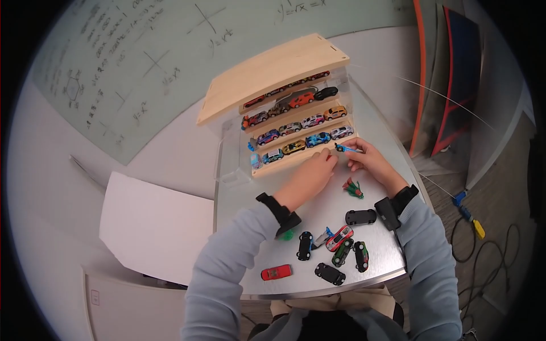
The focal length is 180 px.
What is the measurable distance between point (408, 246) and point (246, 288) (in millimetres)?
454

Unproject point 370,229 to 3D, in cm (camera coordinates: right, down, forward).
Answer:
(20.7, 11.0, 32.5)

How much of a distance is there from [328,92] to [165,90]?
2.185 feet

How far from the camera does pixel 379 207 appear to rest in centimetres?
30.7

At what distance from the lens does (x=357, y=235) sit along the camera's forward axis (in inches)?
13.14

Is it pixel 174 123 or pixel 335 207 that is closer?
pixel 335 207

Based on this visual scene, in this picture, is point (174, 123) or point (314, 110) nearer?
point (314, 110)

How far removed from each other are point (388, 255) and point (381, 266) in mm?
26

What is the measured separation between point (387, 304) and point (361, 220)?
13.47 inches

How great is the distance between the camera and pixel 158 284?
147.4cm

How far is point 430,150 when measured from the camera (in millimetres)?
821

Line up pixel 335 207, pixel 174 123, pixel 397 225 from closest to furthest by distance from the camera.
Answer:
pixel 397 225, pixel 335 207, pixel 174 123

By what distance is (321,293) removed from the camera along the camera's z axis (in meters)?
0.443

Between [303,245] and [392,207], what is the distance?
20.4 centimetres

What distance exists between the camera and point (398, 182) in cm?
29.0

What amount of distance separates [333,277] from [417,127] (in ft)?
3.229

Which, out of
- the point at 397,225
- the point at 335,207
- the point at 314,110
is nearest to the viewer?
the point at 397,225

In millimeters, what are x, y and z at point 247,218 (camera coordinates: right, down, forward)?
(-51, 72, 310)

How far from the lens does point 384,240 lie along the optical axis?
0.982 ft

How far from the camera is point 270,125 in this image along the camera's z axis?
59.8 cm

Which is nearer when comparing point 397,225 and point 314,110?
point 397,225

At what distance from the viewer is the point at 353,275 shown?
0.969 ft

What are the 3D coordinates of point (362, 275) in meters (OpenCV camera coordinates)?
(0.181, 0.199, 0.287)
